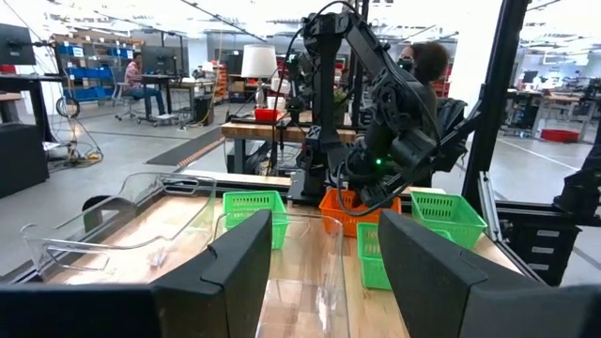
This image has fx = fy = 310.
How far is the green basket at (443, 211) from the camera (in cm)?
61.2
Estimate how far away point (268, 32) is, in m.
4.771
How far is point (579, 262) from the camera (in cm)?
213.3
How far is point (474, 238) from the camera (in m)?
0.558
